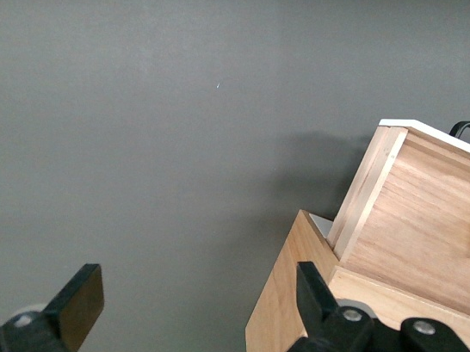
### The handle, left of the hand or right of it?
Right.

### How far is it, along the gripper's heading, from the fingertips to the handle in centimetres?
25.4 centimetres.

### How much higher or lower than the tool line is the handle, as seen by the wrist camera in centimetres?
7.6 centimetres up.

